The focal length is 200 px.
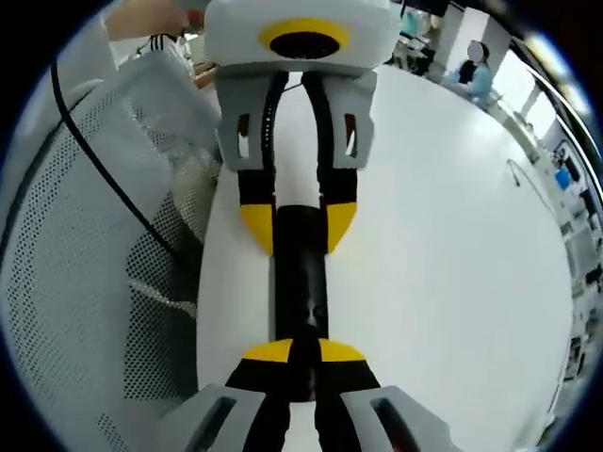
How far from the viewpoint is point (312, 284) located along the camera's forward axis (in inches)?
5.37

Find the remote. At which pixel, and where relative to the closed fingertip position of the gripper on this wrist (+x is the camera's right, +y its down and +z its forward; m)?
(301, 273), offset (-0.012, -0.034, 0.011)

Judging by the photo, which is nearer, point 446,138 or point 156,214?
point 156,214

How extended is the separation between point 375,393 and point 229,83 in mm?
153

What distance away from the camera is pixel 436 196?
0.197m

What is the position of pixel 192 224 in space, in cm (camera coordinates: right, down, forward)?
(-11.4, -1.9, 18.5)

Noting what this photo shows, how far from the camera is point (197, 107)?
0.167 meters

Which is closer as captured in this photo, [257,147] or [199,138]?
[257,147]

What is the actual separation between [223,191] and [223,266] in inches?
2.93

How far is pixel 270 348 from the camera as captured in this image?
0.089 m

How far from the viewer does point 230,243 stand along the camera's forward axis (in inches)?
6.28

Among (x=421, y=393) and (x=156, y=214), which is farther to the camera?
(x=156, y=214)

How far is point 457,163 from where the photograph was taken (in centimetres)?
23.0

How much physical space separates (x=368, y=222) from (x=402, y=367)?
13.5cm

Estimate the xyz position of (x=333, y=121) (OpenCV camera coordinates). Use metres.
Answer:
(0.017, -0.068, 0.096)

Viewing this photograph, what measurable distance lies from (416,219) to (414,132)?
17.4cm

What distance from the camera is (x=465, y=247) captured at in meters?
0.175

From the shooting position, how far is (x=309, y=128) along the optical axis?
0.221m
